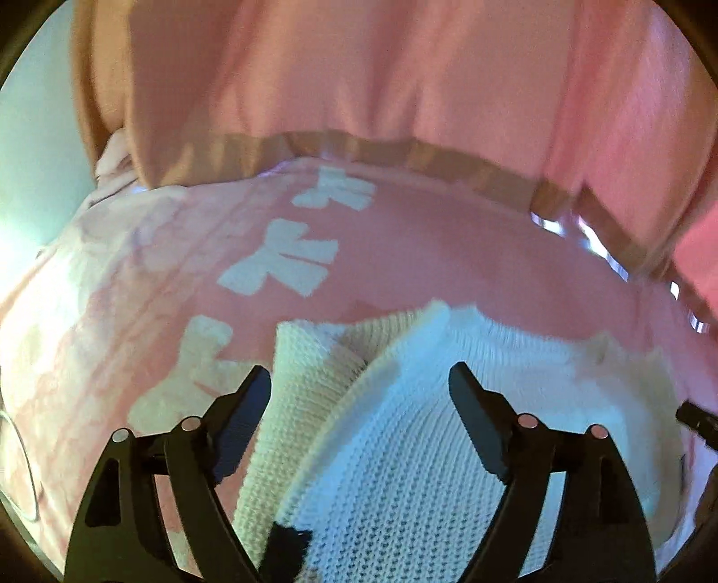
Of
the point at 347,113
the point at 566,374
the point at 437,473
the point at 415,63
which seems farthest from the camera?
the point at 347,113

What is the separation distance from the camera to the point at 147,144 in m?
0.23

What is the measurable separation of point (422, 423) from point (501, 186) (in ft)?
1.18

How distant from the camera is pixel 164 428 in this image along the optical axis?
0.449ft

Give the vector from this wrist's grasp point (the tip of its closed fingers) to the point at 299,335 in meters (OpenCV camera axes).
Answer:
(-0.033, -0.009, 0.036)

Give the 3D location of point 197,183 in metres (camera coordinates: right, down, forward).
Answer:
(-0.216, -0.153, 0.314)

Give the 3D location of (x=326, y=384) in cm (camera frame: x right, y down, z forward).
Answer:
(-1.5, 5.0, 14.7)

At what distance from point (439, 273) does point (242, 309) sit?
18.8 cm

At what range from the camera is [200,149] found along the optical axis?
28.4 centimetres

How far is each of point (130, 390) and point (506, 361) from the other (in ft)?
0.97

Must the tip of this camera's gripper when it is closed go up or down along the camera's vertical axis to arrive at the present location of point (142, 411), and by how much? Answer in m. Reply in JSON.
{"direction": "down", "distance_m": 0.049}

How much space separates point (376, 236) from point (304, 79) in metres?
0.20

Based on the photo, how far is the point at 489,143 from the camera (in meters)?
0.29

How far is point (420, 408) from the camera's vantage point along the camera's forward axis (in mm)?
153

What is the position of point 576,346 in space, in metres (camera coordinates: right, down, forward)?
(0.242, 0.057, 0.221)

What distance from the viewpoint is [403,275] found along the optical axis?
258 millimetres

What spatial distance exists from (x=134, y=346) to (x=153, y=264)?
94mm

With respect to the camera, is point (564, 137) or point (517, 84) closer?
point (517, 84)

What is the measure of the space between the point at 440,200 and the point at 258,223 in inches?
9.62

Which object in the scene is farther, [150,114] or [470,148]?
[470,148]

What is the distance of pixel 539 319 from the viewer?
245 mm

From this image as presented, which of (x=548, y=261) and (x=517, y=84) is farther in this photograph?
(x=548, y=261)

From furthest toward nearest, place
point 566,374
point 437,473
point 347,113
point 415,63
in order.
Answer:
point 347,113
point 415,63
point 566,374
point 437,473

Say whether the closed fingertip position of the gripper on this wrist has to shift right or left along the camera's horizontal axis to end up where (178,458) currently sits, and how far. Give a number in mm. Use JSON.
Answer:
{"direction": "left", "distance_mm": 47}

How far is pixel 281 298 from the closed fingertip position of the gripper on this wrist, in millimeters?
113

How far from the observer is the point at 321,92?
9.99 inches

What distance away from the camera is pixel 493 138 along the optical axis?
0.947 ft
